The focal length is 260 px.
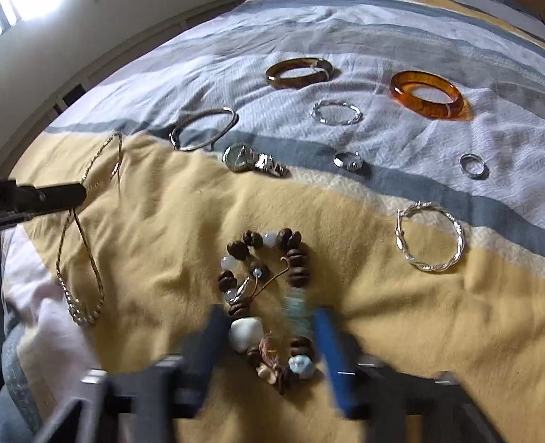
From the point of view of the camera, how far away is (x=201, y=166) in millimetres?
187

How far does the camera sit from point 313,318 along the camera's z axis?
0.345 ft

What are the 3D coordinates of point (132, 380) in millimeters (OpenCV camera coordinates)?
(-43, 47, 59)

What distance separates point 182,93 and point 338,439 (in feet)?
1.16

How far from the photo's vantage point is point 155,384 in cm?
5.7

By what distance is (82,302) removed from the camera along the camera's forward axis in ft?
0.44

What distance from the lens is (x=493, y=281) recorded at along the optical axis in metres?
0.09

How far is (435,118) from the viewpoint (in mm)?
176

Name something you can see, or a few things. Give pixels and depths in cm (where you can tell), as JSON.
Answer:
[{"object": "amber bangle", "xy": [428, 95]}, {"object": "thin silver bangle", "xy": [204, 129]}, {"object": "brown beaded bracelet", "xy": [265, 278]}, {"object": "watch", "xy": [253, 160], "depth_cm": 17.7}, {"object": "brown bangle", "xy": [299, 72]}]

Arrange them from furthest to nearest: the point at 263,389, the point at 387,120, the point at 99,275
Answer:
the point at 387,120 > the point at 99,275 > the point at 263,389

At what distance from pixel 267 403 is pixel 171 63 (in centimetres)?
57.4

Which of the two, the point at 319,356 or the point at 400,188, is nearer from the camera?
the point at 319,356

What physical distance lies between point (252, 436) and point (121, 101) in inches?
19.41

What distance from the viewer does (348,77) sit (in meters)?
0.23

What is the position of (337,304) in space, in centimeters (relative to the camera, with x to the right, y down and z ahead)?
(2.9, 3.6, 10.8)

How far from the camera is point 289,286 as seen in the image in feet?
0.38

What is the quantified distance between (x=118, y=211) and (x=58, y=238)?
9.4cm
